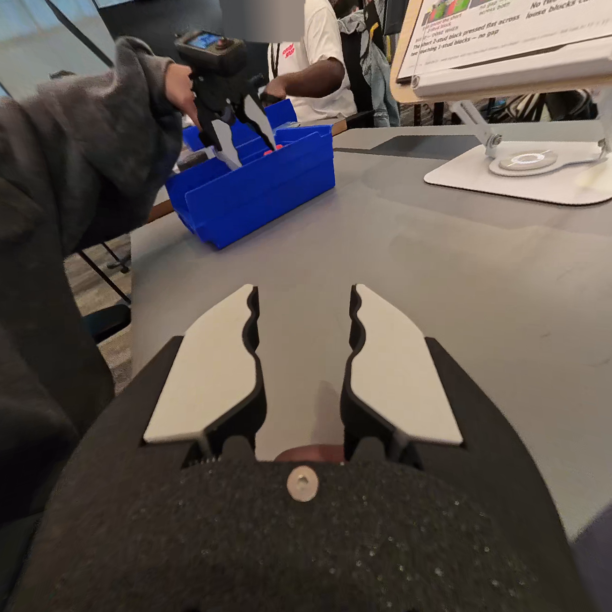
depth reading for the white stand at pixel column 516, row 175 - 340 mm
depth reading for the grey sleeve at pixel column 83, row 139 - 373 mm
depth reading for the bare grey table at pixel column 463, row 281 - 243 mm
